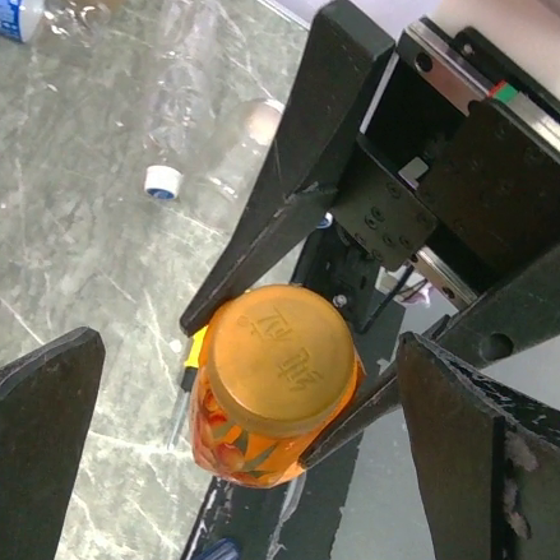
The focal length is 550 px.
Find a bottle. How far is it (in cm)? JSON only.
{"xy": [281, 368], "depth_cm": 14.4}
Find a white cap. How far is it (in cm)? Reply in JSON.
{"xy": [161, 176], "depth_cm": 48.5}
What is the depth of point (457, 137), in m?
0.15
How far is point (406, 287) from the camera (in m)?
0.59
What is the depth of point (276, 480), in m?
0.18
